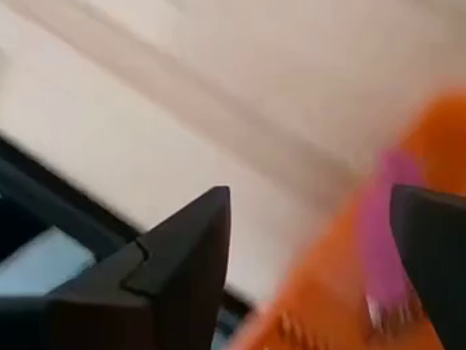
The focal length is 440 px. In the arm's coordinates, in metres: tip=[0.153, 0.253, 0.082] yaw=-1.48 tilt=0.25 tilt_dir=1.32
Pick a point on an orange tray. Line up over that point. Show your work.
Orange tray: pixel (327, 327)
Where the gripper would land: (350, 115)
Offset right in the picture ≈ -0.006 m
Offset up in the picture ≈ -0.106 m
Picture right, in the arm's axes = (cos(yaw), sin(yaw)) = (cos(-1.48), sin(-1.48)) = (0.091, -0.996)
Picture up, in the arm's axes = (-sin(yaw), cos(yaw)) = (0.996, 0.091)
Move = offset right × picture right + offset up × picture up = -0.006 × (0.091, -0.996) + (-0.106) × (0.996, 0.091) = (-0.106, -0.004) m
Goal = tip + move = (0.153, 0.253) + (-0.106, -0.004) = (0.047, 0.249) m
Length of the move = √((-0.106)² + (-0.004)²) = 0.106 m
Already lined up (within 0.02 m)? 0.106 ≥ 0.02, so no
